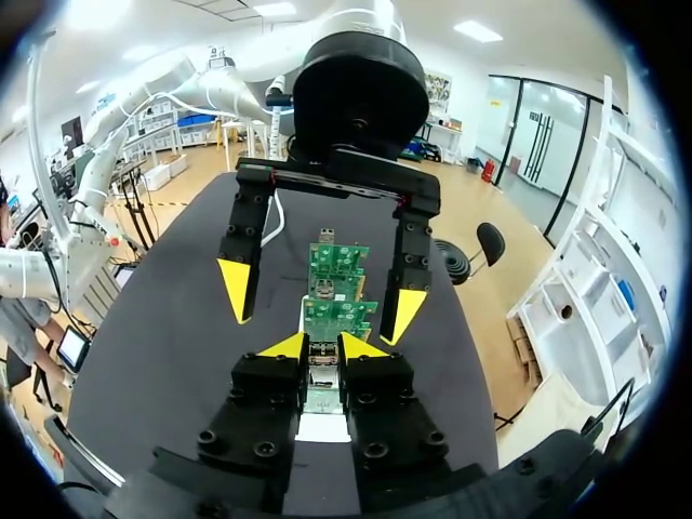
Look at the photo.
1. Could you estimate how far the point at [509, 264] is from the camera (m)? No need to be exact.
About 1.68 m from the camera.
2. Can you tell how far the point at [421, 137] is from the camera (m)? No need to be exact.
3.56 m from the camera.
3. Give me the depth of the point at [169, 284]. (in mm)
It's about 352 mm away.
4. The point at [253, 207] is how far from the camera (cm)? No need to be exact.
Roughly 13 cm.
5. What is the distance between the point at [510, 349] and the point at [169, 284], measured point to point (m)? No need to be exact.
Approximately 1.72 m.
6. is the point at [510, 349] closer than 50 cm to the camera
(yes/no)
no
